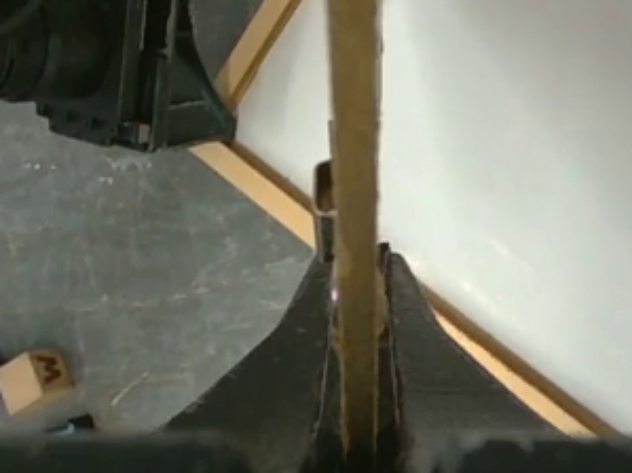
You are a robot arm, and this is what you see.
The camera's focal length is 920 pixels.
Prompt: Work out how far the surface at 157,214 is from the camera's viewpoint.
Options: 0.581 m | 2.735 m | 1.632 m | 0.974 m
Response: 0.581 m

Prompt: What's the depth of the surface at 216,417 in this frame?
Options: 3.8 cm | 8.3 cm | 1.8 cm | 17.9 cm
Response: 8.3 cm

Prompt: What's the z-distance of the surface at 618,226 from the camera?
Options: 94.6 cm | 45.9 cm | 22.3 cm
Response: 45.9 cm

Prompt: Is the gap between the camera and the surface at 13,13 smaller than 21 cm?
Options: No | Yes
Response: No

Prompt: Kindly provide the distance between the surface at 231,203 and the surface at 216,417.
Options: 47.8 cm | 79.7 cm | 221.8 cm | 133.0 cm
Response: 47.8 cm

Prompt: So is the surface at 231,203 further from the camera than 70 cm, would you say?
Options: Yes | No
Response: No

